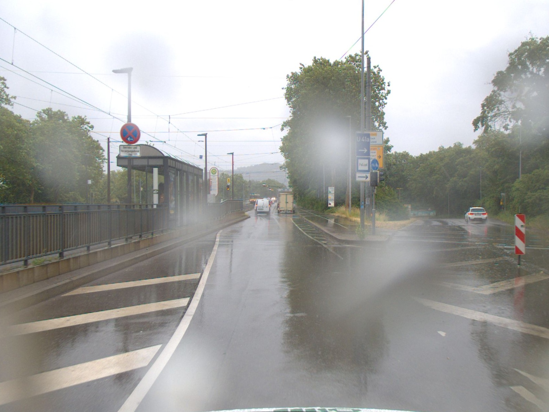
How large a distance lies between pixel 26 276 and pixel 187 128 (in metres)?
8.06

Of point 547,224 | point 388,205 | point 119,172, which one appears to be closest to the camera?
point 119,172

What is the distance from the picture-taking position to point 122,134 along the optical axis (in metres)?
15.7

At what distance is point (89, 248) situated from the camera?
12026mm

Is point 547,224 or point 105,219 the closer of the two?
point 105,219

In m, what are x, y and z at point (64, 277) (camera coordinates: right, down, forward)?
(-3.74, 1.21, 9.98)

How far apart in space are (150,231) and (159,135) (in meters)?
2.94

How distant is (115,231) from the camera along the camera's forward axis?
45.1 feet

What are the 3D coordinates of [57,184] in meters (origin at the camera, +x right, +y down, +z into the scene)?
(-30.15, -2.81, 77.66)

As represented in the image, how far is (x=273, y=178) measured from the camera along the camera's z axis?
2234 centimetres

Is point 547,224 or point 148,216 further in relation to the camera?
point 547,224

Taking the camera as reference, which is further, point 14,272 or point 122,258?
point 122,258

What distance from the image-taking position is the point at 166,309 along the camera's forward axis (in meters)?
8.09

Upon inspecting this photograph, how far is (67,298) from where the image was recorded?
28.9ft

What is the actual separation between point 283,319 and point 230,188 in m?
49.6

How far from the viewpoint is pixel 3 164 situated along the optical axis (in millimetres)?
59118

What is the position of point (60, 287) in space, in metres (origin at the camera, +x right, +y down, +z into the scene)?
(-3.45, 1.25, 9.04)

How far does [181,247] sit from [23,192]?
6156 centimetres

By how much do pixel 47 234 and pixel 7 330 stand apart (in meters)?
3.49

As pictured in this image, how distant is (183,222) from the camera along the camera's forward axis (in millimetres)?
22735

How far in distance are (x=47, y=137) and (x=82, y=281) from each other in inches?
2507

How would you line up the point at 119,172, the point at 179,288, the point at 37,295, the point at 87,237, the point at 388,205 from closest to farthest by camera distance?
the point at 37,295
the point at 179,288
the point at 87,237
the point at 119,172
the point at 388,205

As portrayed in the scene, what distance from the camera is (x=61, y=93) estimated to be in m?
15.2
